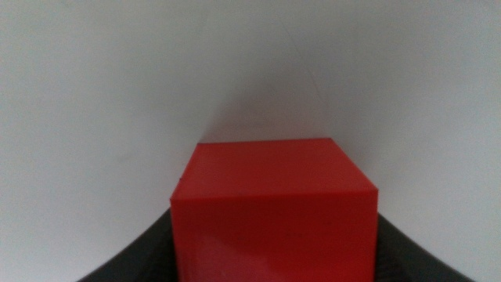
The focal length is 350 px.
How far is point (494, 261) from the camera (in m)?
0.162
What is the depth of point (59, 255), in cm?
15.1
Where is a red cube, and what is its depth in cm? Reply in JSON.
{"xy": [274, 200], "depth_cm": 9.1}
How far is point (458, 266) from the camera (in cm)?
16.2
